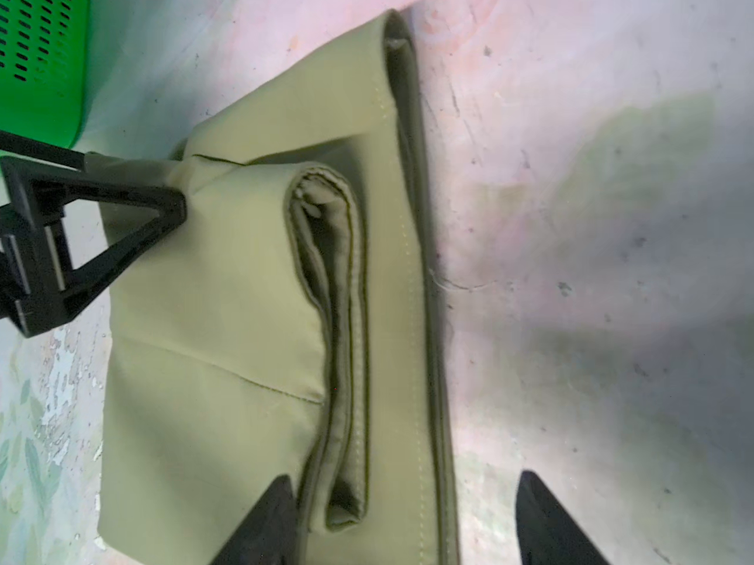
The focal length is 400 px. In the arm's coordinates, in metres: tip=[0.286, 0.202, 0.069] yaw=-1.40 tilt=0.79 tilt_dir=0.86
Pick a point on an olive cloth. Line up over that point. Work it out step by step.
Olive cloth: at (274, 362)
Spot straight below the gripper: (480, 432)
Offset right in the image ≈ -0.084 m
Offset up in the image ≈ 0.021 m
Image right, in the arm's axes = (cos(yaw), sin(yaw)) = (cos(-1.40), sin(-1.40)) = (0.170, -0.985)
Image up, in the arm's axes = (-sin(yaw), cos(yaw)) = (0.985, 0.170)
Move = offset right × image right + offset up × image up = -0.084 × (0.170, -0.985) + 0.021 × (0.985, 0.170) = (0.006, 0.086) m
Goal = tip + move = (0.286, 0.202) + (0.006, 0.086) = (0.292, 0.288) m
Distance to move = √(0.006² + 0.086²) = 0.086 m
Lined up already (within 0.02 m)? 0.086 ≥ 0.02, so no
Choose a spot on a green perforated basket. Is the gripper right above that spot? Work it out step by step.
Green perforated basket: at (5, 78)
Spot straight below the gripper: (480, 432)
Offset right in the image ≈ -0.312 m
Offset up in the image ≈ 0.193 m
Image right, in the arm's axes = (cos(yaw), sin(yaw)) = (cos(-1.40), sin(-1.40)) = (0.170, -0.985)
Image up, in the arm's axes = (-sin(yaw), cos(yaw)) = (0.985, 0.170)
Move = offset right × image right + offset up × image up = -0.312 × (0.170, -0.985) + 0.193 × (0.985, 0.170) = (0.137, 0.340) m
Goal = tip + move = (0.286, 0.202) + (0.137, 0.340) = (0.423, 0.542) m
Distance to move = √(0.137² + 0.340²) = 0.367 m
Lined up (within 0.02 m)? 0.367 ≥ 0.02, so no
